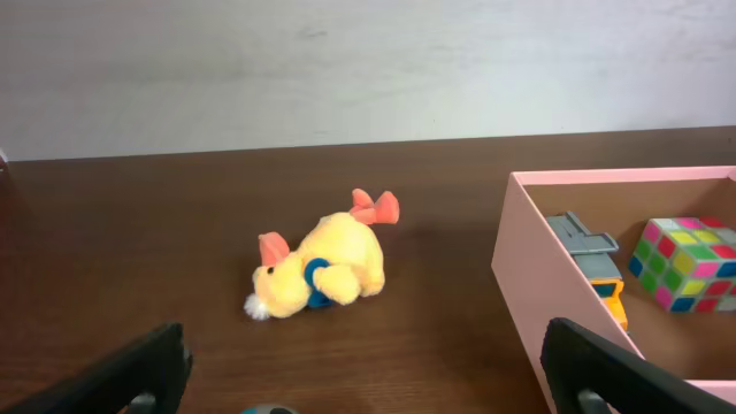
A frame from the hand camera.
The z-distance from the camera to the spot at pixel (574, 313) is 21.7 cm.
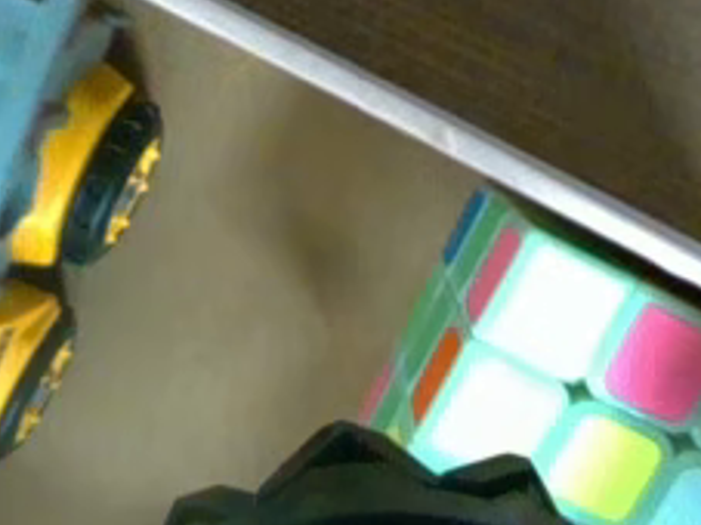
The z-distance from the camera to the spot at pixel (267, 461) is 21.8 cm.
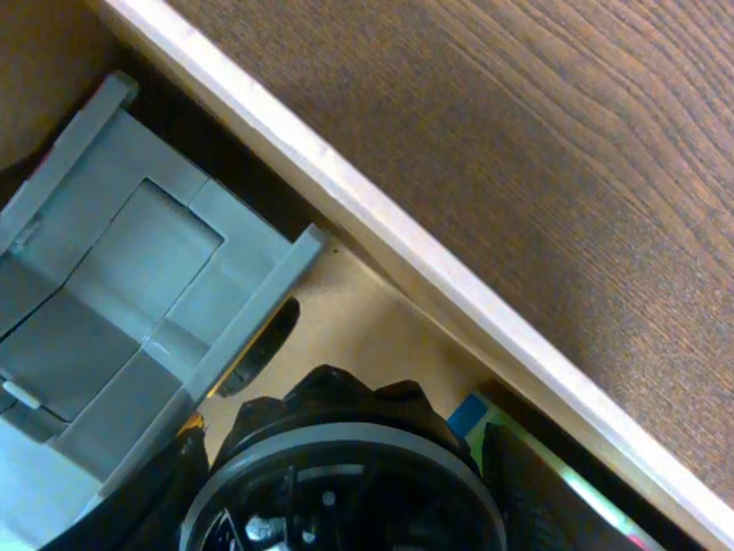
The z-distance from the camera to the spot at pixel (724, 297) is 17.5 cm.
